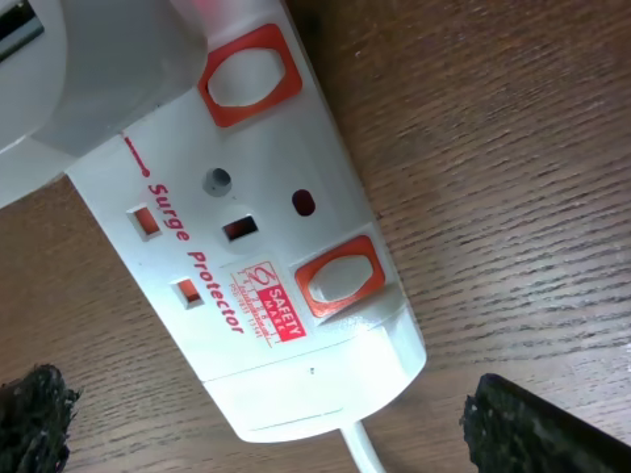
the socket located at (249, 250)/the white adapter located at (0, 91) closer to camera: The white adapter
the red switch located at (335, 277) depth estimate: 0.11m
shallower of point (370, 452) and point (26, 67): Point (26, 67)
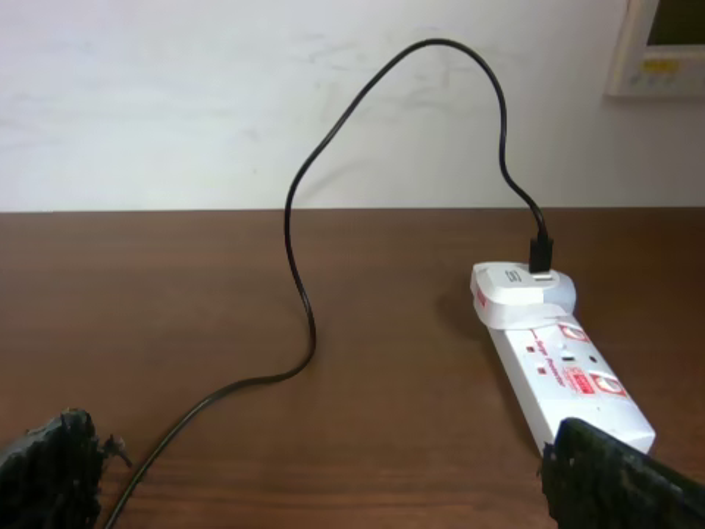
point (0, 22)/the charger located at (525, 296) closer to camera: The charger located at (525, 296)
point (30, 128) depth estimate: 0.56m
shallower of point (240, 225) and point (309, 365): Point (309, 365)
